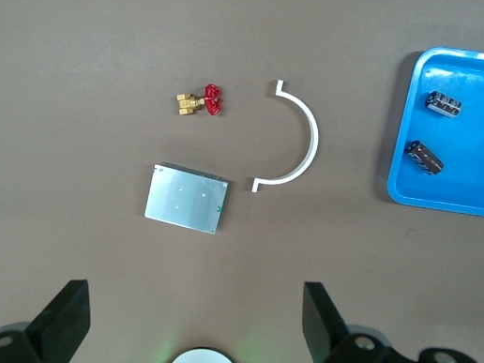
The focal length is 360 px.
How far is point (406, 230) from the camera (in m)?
0.665
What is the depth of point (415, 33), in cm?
60.0
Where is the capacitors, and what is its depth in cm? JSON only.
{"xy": [424, 158], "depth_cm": 61.1}
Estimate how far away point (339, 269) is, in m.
0.687
